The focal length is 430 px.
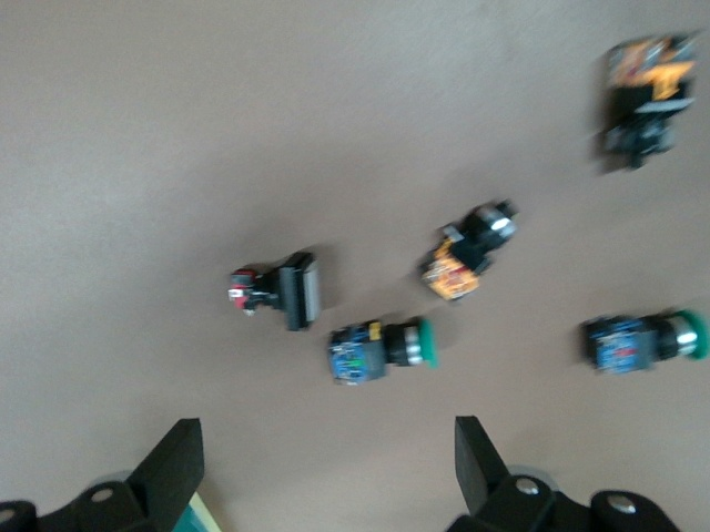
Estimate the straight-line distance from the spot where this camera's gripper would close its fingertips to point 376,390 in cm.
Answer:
20.2

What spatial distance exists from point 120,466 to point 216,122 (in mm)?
320

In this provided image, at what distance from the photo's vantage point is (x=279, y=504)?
0.40 meters

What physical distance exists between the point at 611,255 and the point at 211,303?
0.31 meters

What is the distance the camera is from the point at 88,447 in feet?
1.25

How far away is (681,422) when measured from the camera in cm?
37.1

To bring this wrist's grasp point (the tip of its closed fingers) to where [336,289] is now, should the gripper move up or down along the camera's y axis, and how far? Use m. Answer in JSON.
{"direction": "up", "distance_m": 0.043}

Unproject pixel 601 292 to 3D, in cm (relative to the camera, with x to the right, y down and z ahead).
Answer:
(18.8, 1.9, 32.8)

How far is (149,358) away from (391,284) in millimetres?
206

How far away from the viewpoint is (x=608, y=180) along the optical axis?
0.983ft

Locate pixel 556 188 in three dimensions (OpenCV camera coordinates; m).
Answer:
(0.140, -0.056, 0.302)

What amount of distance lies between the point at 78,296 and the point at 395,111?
0.28m

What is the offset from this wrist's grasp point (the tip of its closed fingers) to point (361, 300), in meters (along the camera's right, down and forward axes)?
(0.013, -0.034, 0.167)

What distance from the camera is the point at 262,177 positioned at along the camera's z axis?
300mm

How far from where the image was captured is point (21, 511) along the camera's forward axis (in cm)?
9.6

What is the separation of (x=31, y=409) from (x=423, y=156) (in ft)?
1.27

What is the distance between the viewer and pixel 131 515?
9.4 centimetres

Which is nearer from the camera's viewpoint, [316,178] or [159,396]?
[316,178]

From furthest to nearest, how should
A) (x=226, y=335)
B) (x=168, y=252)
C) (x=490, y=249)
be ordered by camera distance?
(x=226, y=335) → (x=168, y=252) → (x=490, y=249)

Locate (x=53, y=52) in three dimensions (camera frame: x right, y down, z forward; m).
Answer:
(-0.195, -0.138, 0.273)

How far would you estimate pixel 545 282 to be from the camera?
32.6 cm

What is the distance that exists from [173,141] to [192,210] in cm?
4.8

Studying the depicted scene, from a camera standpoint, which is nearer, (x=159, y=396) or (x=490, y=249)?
(x=490, y=249)

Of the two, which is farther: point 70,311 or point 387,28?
point 70,311

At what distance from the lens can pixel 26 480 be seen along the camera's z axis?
393 mm

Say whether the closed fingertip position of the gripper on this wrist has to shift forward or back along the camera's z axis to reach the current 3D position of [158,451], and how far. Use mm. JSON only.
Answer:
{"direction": "back", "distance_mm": 40}

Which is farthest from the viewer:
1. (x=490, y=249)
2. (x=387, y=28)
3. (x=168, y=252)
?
(x=168, y=252)
